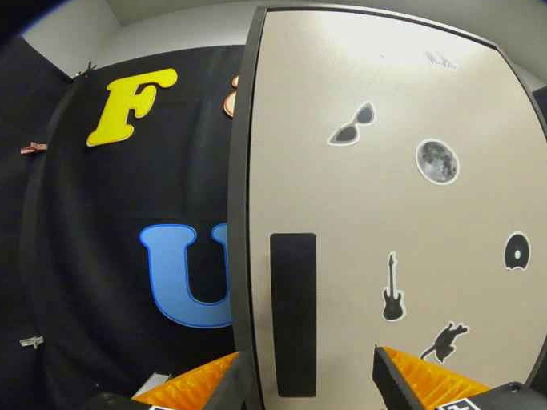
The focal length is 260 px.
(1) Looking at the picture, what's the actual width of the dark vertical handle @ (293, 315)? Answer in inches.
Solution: Approximately 1.4 in.
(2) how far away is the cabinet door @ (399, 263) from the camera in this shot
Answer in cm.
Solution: It's about 21.1 cm away.
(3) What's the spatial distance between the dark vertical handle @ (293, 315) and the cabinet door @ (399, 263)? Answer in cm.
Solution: 10.1 cm
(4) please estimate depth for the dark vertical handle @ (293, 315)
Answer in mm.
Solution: I'd estimate 205 mm.
